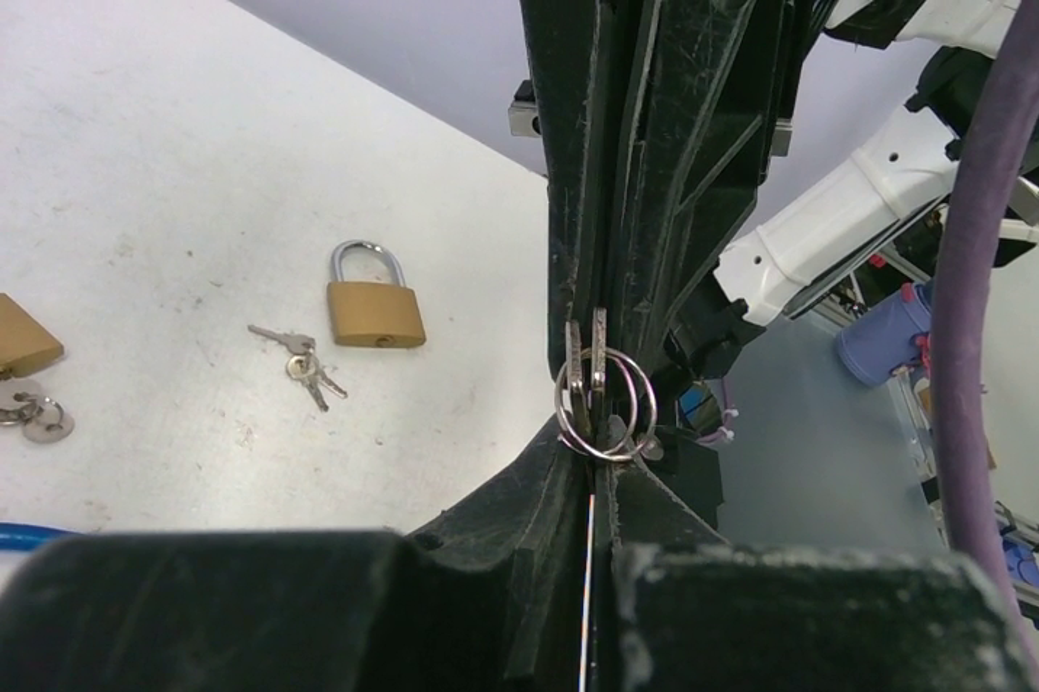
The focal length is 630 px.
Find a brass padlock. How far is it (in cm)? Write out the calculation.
Location: (373, 308)
Opposite edges: (328, 302), (409, 289)
Apparent size = sqrt((409 - 328)**2 + (302 - 289)**2) = 82 px
Physical size ~ 6.2 cm
Depth = focal length * physical size / apparent size = 630 * 6.2 / 82 = 47.6 cm
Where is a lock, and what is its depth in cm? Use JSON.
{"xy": [32, 348], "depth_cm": 33.1}
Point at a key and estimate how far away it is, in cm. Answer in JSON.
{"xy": [301, 344], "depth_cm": 43.9}
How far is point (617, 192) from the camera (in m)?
0.122
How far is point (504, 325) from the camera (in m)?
0.566
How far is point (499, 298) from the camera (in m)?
0.582
